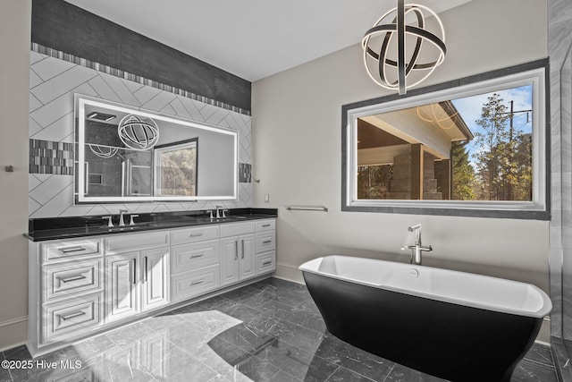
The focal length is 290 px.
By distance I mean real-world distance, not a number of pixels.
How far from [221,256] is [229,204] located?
36.8 inches

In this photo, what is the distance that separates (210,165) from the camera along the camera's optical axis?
379cm

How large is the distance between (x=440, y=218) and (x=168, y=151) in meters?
2.94

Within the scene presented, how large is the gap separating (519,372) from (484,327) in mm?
645

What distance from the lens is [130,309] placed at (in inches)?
99.2

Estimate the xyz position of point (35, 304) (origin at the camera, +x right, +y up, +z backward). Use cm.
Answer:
(-183, -83, -213)

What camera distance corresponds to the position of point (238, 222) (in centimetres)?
349

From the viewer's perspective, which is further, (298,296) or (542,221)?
(298,296)

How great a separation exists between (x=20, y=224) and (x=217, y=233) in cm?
166

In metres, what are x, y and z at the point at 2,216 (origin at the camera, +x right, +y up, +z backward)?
(-2.13, -0.19, -2.19)

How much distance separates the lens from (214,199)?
12.5ft

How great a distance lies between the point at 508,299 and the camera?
211cm

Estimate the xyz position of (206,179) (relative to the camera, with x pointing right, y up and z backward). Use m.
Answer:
(-1.01, 0.15, -3.73)

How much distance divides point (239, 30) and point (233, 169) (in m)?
1.74

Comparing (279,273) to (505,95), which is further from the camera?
(279,273)

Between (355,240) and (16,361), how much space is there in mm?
3003

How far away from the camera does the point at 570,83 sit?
1838 mm

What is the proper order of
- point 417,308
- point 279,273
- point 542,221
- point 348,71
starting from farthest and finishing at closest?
1. point 279,273
2. point 348,71
3. point 542,221
4. point 417,308

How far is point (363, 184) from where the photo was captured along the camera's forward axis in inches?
133

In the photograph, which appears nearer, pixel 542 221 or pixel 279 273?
pixel 542 221

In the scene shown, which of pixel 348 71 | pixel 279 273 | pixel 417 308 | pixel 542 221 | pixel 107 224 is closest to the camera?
pixel 417 308

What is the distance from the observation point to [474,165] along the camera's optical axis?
268 centimetres

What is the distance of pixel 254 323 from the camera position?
8.48 feet
